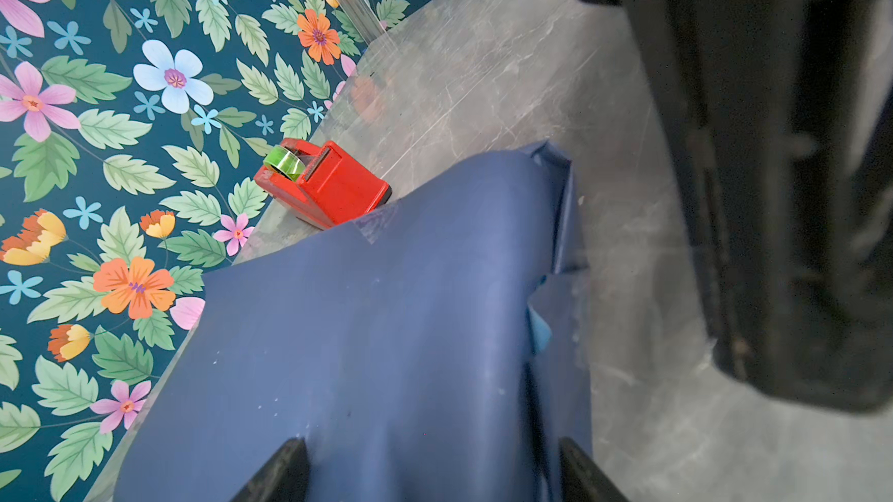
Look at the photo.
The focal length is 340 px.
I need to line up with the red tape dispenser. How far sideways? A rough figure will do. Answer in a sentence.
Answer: I'd say 9 cm left.
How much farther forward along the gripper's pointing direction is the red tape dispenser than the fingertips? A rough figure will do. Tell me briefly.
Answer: Approx. 21 cm.
